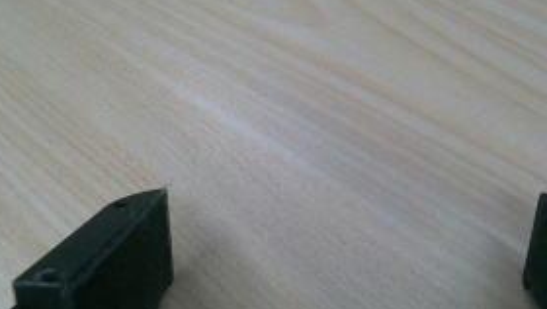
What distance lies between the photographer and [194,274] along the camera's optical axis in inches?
4.06

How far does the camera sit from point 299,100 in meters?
0.13

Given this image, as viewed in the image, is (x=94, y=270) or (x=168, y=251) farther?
(x=168, y=251)

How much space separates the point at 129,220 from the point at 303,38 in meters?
0.09

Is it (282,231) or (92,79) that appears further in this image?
(92,79)

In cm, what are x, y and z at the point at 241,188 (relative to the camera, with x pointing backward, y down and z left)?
(-11.4, 0.9, 0.8)

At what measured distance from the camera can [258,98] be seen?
0.427 feet

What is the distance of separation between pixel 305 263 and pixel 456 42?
8.9 centimetres

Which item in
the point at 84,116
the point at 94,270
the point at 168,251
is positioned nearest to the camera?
the point at 94,270

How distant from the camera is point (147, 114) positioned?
0.13m

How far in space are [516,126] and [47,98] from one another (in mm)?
140

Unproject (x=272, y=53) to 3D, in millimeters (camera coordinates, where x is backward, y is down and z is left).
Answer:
(-139, -32, 0)

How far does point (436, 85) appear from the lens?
12.8 centimetres

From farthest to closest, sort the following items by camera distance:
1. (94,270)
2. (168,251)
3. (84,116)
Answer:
(84,116)
(168,251)
(94,270)

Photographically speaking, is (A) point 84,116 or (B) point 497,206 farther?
(A) point 84,116

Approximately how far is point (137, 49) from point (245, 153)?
0.180ft

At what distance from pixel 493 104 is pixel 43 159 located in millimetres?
131

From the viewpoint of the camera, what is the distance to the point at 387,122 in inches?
4.82

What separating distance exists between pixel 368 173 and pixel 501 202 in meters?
0.04

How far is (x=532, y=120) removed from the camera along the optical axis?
11.9cm

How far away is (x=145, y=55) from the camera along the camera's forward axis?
14.2 cm

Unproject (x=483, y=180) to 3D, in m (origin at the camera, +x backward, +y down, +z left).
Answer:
(-0.110, 0.007, -0.057)

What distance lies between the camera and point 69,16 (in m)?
0.15
